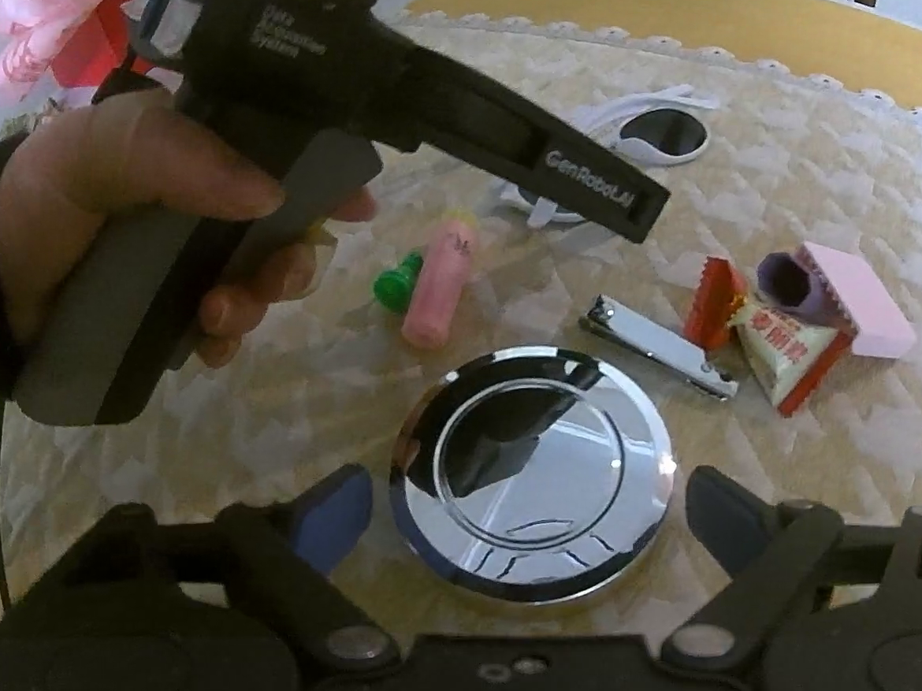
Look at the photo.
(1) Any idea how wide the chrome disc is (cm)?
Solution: 7.4 cm
